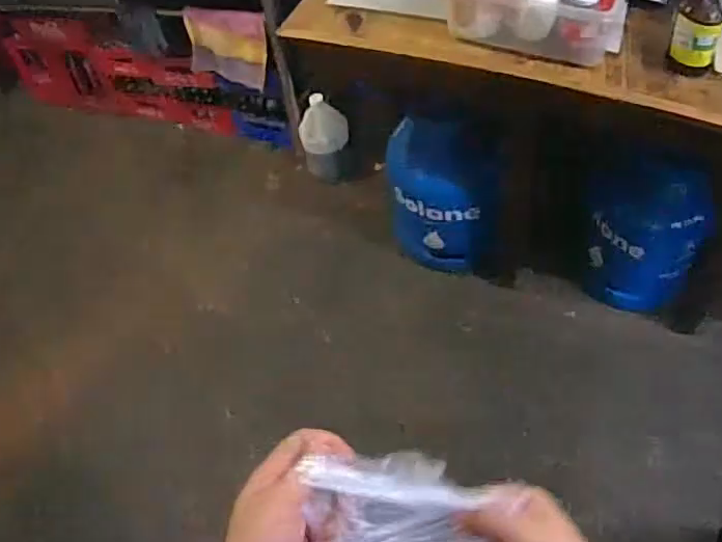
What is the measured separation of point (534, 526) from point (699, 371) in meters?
1.127

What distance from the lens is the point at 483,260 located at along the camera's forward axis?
5.326ft

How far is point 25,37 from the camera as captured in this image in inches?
85.89

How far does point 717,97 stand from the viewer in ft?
3.205

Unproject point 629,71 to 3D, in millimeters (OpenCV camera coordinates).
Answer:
(479, -360, 1038)

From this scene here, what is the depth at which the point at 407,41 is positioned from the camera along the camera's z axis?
1149 mm

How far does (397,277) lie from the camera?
1.774 meters

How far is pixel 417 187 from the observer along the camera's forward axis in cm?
161.2

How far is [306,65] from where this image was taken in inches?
68.91

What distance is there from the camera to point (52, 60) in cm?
223.9

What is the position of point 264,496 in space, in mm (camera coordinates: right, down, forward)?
(-65, 146, 395)

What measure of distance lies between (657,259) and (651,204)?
0.131 meters

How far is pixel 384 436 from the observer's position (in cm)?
154.3

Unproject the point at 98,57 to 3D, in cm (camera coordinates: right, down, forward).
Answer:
(-96.6, -75.4, 208.1)
